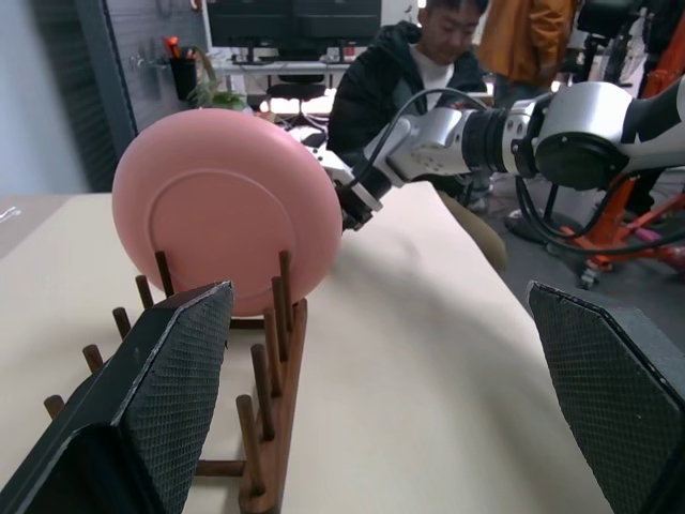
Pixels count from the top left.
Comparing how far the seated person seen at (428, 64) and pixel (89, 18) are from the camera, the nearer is pixel (89, 18).
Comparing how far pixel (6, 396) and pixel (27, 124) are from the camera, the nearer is pixel (6, 396).
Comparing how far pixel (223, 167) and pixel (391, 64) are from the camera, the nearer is pixel (223, 167).
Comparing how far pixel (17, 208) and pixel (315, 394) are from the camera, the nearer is pixel (315, 394).
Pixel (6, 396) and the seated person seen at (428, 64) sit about 106.4 cm from each other.
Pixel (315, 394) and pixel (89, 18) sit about 100.2 cm from each other.
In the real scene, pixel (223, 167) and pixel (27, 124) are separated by 87.0 cm, point to point.
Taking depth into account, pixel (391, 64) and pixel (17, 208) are 85.3 cm apart.
